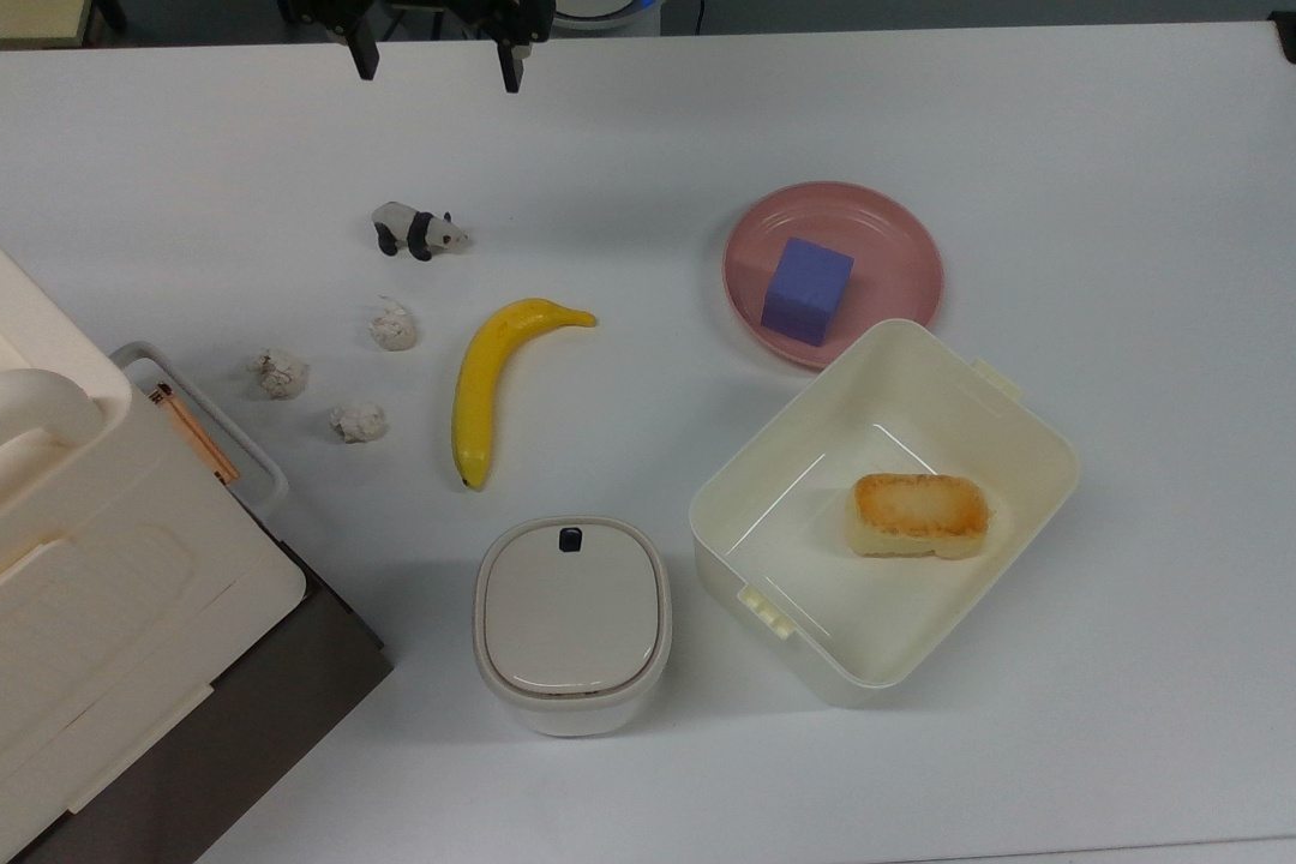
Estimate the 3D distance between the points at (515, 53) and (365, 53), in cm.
9.6
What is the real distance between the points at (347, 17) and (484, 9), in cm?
8.3
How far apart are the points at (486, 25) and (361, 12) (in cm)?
7.1
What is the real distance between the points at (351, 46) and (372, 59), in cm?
2.3
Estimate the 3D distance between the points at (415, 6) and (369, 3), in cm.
2.5
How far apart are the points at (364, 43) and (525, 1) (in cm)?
12.1
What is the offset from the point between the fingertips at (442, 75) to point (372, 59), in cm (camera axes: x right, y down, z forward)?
-4.2, -0.8, -0.5
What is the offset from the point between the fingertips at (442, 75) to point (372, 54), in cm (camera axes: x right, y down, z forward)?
-4.2, -1.1, -0.6
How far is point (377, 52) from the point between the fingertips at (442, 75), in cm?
4.4
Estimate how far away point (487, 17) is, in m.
0.603
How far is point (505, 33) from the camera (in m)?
0.612
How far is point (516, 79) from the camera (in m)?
0.652
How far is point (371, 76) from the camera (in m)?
0.665
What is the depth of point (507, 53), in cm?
62.9
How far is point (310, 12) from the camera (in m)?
0.619
